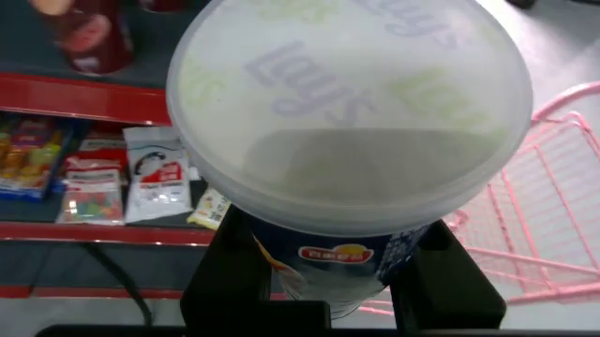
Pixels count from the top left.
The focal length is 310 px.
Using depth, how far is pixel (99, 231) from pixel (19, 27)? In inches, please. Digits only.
17.3

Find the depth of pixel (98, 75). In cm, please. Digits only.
31.8

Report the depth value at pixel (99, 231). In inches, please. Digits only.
25.8

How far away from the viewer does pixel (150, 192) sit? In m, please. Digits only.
0.672

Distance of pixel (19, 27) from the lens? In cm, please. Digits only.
34.4

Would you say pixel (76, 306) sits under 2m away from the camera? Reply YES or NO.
YES.

